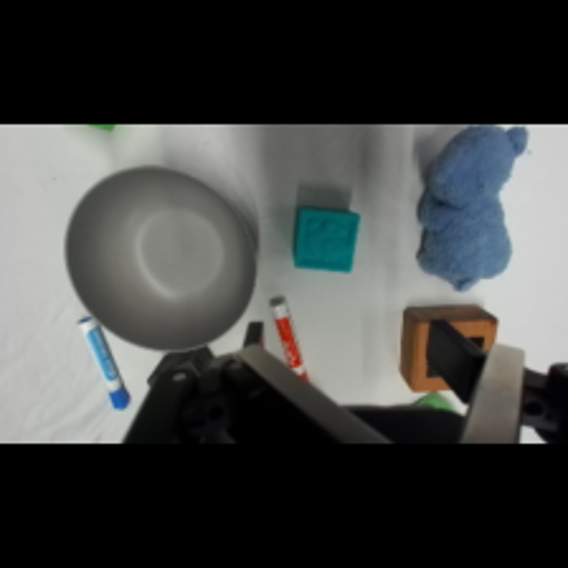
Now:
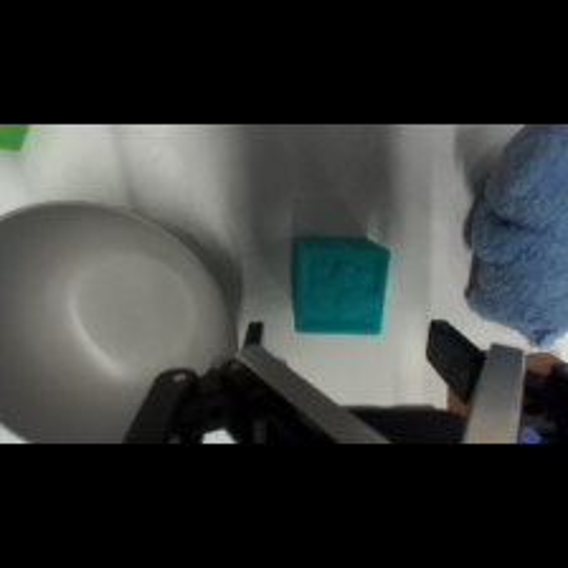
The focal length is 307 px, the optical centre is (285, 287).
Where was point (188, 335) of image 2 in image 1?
[217, 272]
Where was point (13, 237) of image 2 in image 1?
[115, 189]
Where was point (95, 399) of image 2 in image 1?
[149, 311]
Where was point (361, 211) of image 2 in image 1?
[345, 190]
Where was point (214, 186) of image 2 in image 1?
[244, 165]
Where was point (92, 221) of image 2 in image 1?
[164, 183]
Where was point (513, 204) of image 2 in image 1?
[440, 189]
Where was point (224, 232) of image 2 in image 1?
[248, 198]
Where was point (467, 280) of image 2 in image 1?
[418, 245]
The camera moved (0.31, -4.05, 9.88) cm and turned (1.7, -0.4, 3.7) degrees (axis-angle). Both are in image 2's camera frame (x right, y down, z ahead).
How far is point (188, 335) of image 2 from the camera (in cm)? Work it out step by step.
Same point in image 1: (217, 272)
Lens distortion: small
Corrected for the turn = (217, 272) rotated by (-1.7, 0.4, -3.7) degrees = (219, 285)
Shift in y = 285 − 335 = -50 px
Pixels from centre = 285 − 287 = -2 px
Depth = (focal length × move down − pixels from centre × move ahead) ÷ shift = (307 × (-4.05) − (-2) × 9.88) ÷ (-50) = (-1243.35 − (-19.76)) ÷ (-50) = -1223.59 ÷ (-50) = 24.5 cm
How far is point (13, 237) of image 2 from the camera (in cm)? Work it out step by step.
Same point in image 1: (115, 189)
Lens distortion: small
Corrected for the turn = (115, 189) rotated by (-1.7, 0.4, -3.7) degrees = (114, 210)
Shift in x = 114 − 13 = 101 px
Pixels from centre = 114 − 285 = -171 px
Depth = (focal length × move right − pixels from centre × move ahead) ÷ shift = (307 × 0.31 − (-171) × 9.88) ÷ 101 = (95.17 − (-1689.48)) ÷ 101 = 1784.65 ÷ 101 = 17.7 cm
